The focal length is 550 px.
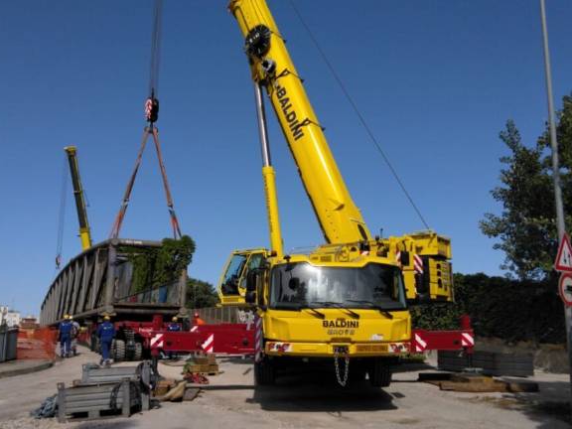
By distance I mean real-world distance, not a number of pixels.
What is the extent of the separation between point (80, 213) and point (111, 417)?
32419 millimetres

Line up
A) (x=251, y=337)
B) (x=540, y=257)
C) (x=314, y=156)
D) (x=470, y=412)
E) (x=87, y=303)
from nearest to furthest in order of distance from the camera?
(x=470, y=412), (x=251, y=337), (x=314, y=156), (x=540, y=257), (x=87, y=303)

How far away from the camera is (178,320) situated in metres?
18.5

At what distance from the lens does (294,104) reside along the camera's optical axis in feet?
46.3

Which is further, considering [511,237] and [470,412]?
[511,237]

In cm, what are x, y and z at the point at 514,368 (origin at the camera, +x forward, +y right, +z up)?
(1349, 559, -377)

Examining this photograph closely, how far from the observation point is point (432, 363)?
18.0 m

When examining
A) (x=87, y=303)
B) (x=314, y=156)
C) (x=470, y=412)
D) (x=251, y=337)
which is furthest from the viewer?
(x=87, y=303)

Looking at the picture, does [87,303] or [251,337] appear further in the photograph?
[87,303]

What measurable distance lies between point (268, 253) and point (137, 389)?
21.5 feet

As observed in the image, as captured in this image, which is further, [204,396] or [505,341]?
[505,341]

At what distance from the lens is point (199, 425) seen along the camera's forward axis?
769 centimetres

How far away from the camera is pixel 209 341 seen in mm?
10955

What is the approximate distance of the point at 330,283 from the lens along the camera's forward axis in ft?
30.0

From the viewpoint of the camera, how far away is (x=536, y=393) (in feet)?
36.4

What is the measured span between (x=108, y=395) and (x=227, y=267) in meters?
7.55

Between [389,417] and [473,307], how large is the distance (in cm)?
1346

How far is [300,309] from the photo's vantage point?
8762 millimetres

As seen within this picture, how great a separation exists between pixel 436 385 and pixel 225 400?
4.87 metres

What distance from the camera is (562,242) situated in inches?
337

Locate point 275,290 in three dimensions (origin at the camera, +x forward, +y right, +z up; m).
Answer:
(9.17, -0.18, -1.27)

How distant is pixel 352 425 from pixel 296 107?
852 cm

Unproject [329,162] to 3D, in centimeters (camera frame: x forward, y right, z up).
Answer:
(1343, 105, 127)
